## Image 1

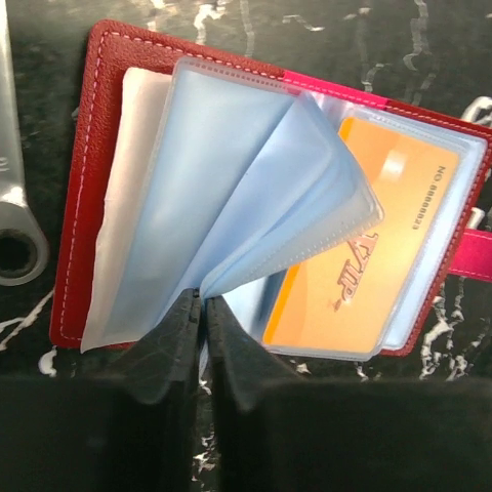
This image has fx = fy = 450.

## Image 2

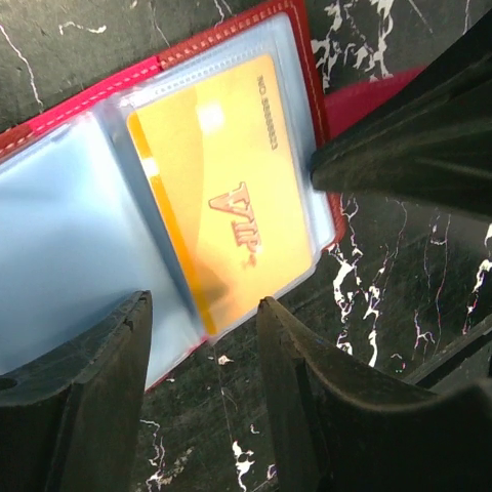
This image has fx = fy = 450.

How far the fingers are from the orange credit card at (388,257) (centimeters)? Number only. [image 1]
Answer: 7.5
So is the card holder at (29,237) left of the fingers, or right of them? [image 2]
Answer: left
